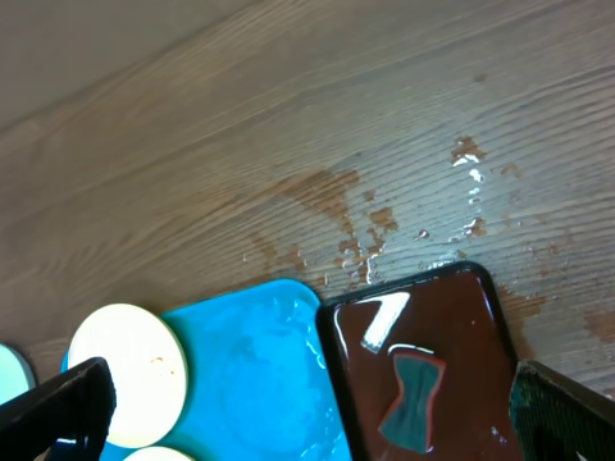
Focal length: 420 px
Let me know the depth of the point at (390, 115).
That's 48.7 cm.
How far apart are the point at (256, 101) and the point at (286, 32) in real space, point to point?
My estimate is 9.9 cm.
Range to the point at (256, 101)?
I'd estimate 55.2 cm.
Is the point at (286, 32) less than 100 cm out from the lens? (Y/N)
Y
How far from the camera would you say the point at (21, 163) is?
The depth is 70.2 cm.
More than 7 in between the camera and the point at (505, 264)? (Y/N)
Y
